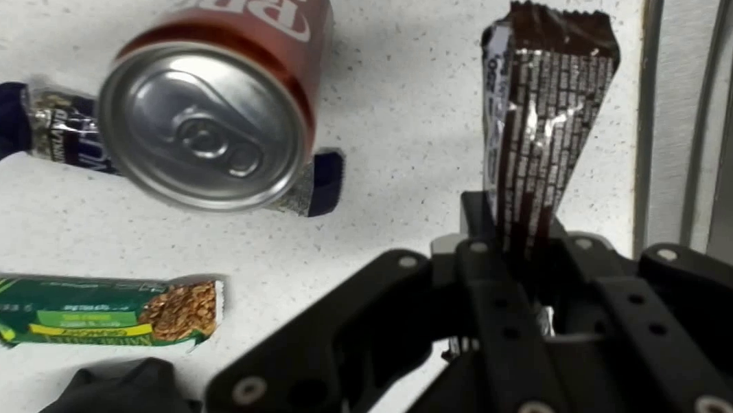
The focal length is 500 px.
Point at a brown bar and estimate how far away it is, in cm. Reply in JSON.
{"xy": [552, 101], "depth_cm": 11.8}
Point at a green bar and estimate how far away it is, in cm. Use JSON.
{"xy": [92, 310], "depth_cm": 28.7}
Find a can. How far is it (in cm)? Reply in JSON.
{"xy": [208, 129], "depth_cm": 13.2}
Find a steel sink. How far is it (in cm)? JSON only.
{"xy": [676, 101], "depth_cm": 25.7}
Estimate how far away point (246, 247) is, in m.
0.297
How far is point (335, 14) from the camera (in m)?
0.222
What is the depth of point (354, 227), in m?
0.293
